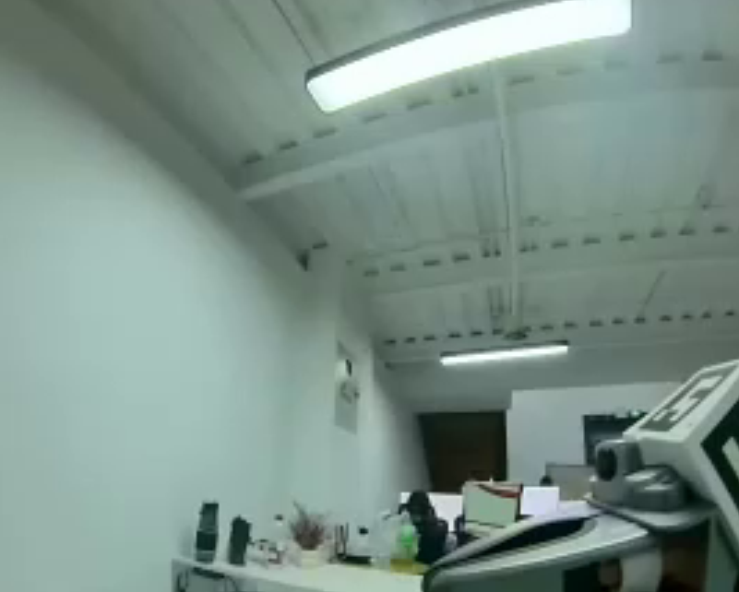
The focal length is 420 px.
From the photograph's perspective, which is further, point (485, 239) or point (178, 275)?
point (485, 239)

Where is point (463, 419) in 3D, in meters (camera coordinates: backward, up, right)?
(-4.678, -1.317, 1.084)

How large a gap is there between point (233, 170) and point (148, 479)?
1860 mm

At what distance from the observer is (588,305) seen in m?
4.20

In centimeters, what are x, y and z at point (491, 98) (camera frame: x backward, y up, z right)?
(-205.4, 93.0, 59.9)

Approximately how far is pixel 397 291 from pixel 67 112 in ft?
9.02

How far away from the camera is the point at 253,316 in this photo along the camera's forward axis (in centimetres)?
229.0

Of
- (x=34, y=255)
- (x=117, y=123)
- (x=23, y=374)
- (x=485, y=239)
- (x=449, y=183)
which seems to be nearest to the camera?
(x=23, y=374)

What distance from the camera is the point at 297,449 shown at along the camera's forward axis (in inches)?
97.82

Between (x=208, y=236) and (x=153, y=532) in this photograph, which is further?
(x=208, y=236)

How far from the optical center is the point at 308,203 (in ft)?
9.16

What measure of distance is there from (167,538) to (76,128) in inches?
65.53

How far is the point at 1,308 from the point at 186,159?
4.281ft

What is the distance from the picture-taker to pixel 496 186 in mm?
2752

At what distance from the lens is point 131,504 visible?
1.18 meters

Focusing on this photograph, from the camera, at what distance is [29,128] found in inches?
43.20

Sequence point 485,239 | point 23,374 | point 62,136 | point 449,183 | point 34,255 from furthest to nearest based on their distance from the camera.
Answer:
point 485,239
point 449,183
point 62,136
point 34,255
point 23,374

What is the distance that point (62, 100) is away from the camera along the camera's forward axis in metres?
1.26

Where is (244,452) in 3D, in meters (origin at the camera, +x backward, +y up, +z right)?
(-1.954, -0.789, -0.605)

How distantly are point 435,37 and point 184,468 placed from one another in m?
1.87

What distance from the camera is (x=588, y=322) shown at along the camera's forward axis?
14.887ft

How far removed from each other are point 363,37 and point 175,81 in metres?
0.89

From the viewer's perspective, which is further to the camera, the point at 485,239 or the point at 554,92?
the point at 485,239
